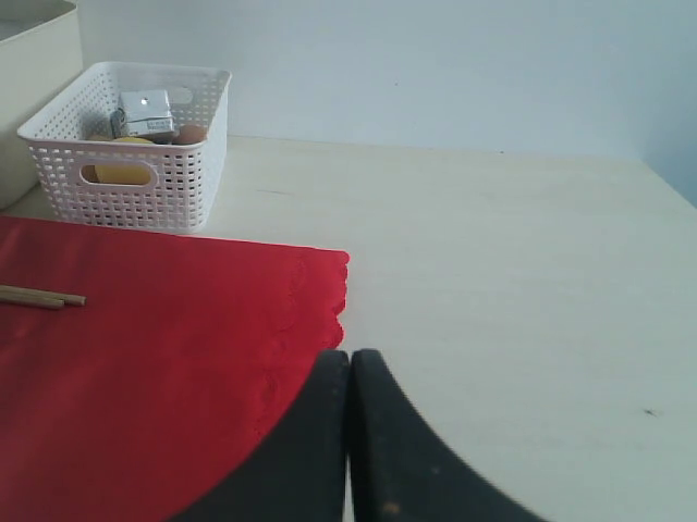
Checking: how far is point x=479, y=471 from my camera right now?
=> I'd say 308mm.
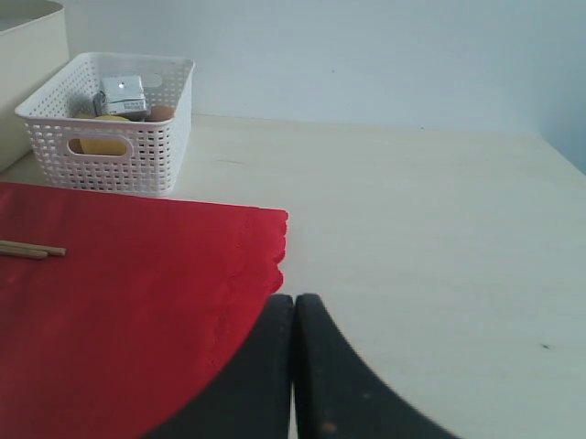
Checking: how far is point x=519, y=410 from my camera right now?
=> I'd say 307mm.
